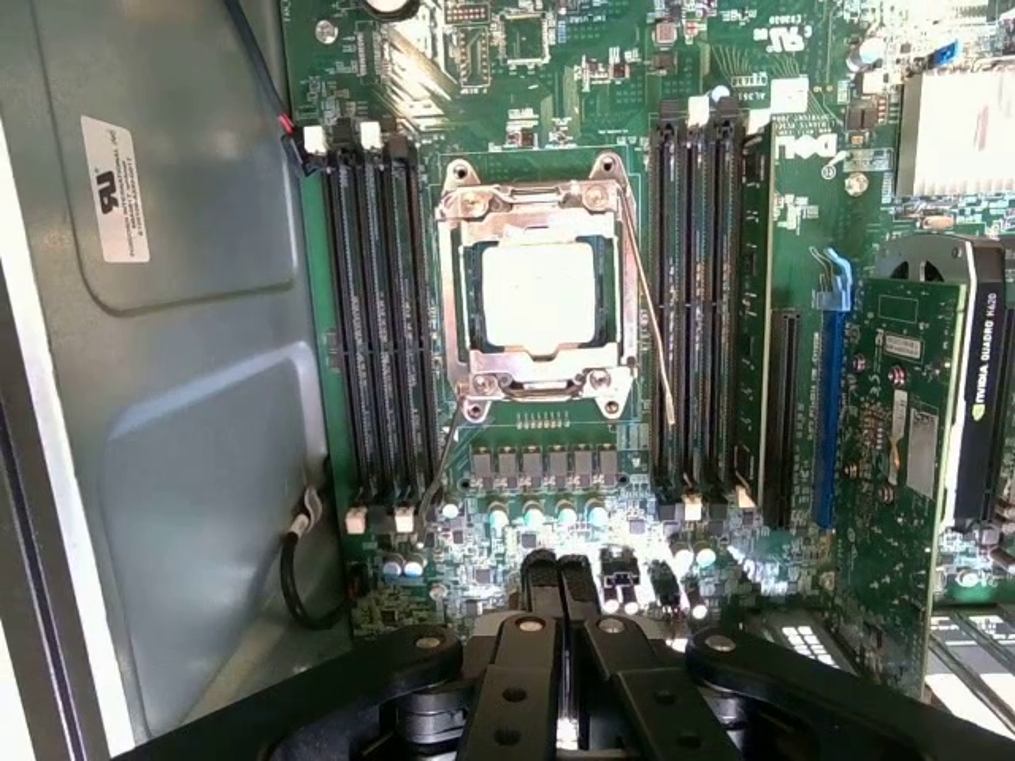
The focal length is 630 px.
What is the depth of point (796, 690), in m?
0.085
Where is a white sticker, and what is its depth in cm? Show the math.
Location: (122, 191)
Edges: (105, 122), (126, 262)
Apparent span = √((126 - 105)² + (262 - 122)²) = 142 px
Real span ≈ 3.0 cm
Depth = focal length · real span / apparent span = 630 · 3.0 / 142 = 13.3 cm
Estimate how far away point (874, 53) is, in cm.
21.9
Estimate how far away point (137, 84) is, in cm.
14.7
